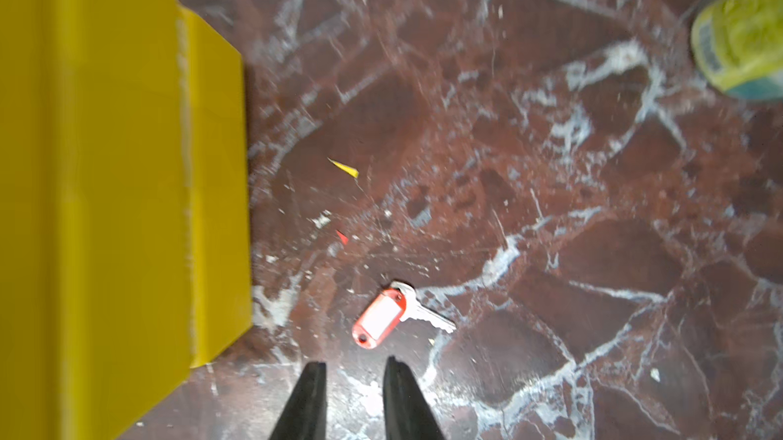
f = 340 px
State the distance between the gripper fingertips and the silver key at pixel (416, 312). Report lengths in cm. 16.3 cm
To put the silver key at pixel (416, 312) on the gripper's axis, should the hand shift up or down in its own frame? down
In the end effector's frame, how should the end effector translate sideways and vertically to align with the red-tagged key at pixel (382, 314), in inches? right by 0.8 in, down by 4.0 in
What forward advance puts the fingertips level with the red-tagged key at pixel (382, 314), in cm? 11.9 cm
